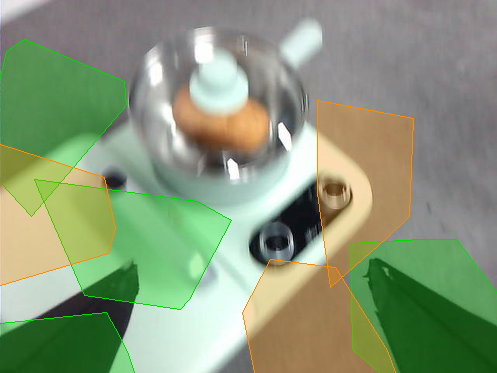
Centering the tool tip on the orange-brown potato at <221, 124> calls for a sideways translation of 3.0 centimeters to the left.
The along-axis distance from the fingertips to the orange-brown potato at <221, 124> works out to 20.6 centimeters.
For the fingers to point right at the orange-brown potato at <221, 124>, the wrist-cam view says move up.
